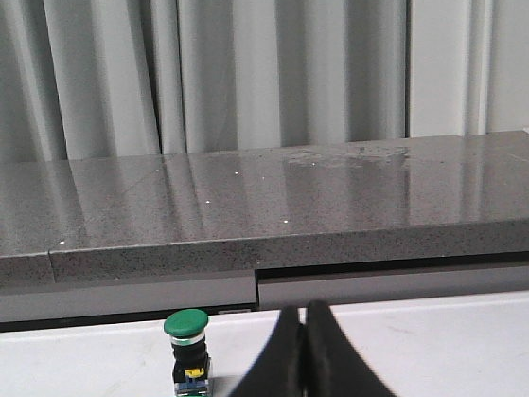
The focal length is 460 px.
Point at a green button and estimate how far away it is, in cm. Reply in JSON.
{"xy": [187, 322], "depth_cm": 39.9}
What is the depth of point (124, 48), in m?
1.038
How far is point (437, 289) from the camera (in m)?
0.570
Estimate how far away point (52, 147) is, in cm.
110.6
